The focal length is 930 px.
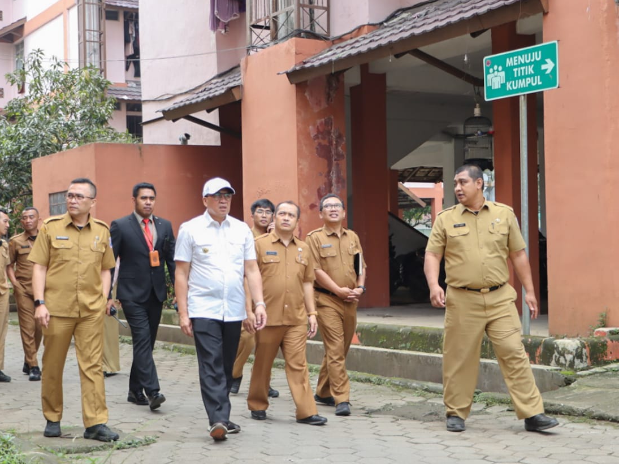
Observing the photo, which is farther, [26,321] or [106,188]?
[106,188]

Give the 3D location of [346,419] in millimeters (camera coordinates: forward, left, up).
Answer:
(7458, -294, -1504)

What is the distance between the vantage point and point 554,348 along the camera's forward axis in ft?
26.8

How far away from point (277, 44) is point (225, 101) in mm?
1604

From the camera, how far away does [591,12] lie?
887cm

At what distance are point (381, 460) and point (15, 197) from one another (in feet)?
53.4

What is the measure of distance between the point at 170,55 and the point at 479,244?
42.3 feet

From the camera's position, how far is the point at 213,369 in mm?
6567

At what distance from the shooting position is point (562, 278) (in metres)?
9.16

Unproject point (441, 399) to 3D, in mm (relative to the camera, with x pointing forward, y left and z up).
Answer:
(8164, -1149, -1469)

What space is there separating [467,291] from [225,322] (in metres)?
1.78

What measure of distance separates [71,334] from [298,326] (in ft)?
5.79

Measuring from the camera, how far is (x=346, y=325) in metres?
7.90

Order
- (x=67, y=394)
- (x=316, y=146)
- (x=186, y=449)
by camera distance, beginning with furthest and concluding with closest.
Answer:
(x=316, y=146)
(x=67, y=394)
(x=186, y=449)

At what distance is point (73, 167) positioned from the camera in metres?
16.1

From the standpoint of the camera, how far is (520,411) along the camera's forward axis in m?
6.58

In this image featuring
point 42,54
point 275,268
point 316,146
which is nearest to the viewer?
point 275,268

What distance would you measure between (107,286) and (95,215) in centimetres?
898

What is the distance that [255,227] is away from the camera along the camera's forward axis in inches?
335

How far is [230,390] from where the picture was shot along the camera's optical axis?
8.75m

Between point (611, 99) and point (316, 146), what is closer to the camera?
point (611, 99)

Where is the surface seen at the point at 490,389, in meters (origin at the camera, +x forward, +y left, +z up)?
(8.24, -1.59, -1.38)
